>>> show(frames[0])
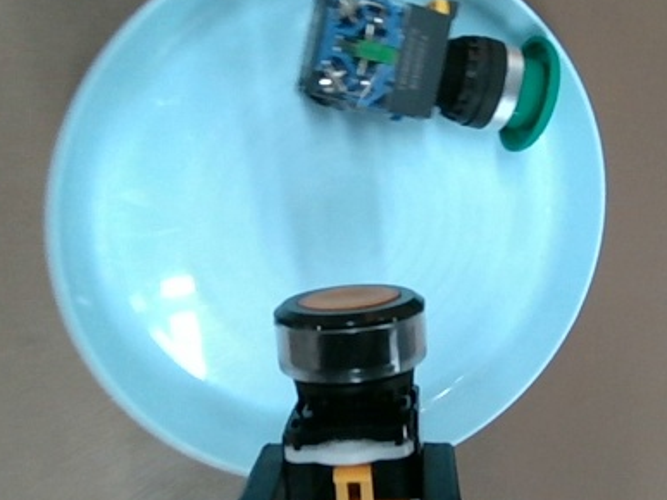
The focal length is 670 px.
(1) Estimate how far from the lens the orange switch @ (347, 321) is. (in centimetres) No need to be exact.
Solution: The orange switch @ (347, 321) has a depth from the camera of 15 cm.
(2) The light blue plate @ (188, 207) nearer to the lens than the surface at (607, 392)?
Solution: Yes.
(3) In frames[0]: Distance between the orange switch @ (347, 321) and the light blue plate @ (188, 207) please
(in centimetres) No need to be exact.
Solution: Straight-line distance, the orange switch @ (347, 321) to the light blue plate @ (188, 207): 10 cm.
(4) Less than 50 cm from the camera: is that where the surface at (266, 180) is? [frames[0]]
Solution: Yes.
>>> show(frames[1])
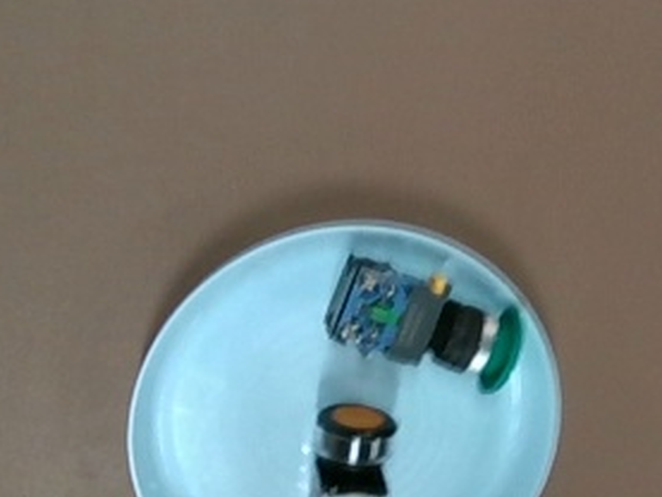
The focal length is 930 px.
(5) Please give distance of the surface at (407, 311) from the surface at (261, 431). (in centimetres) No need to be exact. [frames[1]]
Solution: The straight-line distance between the surface at (407, 311) and the surface at (261, 431) is 9 cm.
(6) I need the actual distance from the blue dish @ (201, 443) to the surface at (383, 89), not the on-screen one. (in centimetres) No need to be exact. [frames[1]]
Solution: The blue dish @ (201, 443) and the surface at (383, 89) sit about 17 cm from each other.
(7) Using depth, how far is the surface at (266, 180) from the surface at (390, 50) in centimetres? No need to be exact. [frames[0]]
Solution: The direct distance between the surface at (266, 180) and the surface at (390, 50) works out to 6 cm.
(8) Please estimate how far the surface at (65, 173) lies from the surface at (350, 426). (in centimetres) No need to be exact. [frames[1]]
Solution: The distance of the surface at (65, 173) from the surface at (350, 426) is about 15 cm.
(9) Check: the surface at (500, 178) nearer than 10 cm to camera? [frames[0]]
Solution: No.
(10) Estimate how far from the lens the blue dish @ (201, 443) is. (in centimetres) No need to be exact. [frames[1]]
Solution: By my estimate, the blue dish @ (201, 443) is 40 cm from the camera.
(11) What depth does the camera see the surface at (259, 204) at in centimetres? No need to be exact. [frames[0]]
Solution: The estimated depth of the surface at (259, 204) from the camera is 23 cm.
